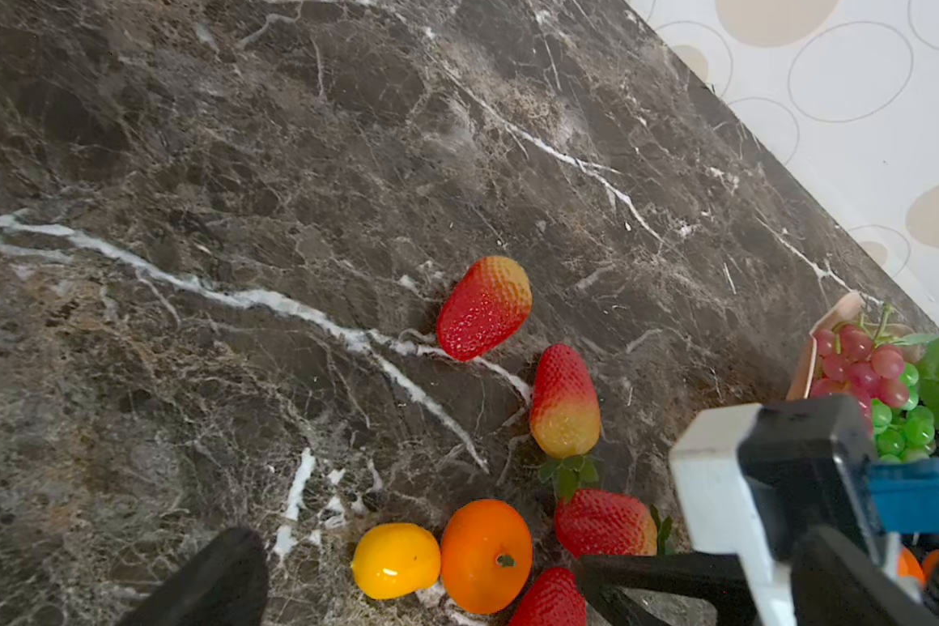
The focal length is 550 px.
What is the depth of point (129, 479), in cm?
19.9
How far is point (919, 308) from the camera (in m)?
0.70
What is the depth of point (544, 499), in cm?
29.5
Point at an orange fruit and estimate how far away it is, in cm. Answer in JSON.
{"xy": [488, 545], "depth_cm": 23.9}
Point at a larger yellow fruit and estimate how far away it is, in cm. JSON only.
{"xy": [397, 562], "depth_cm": 22.2}
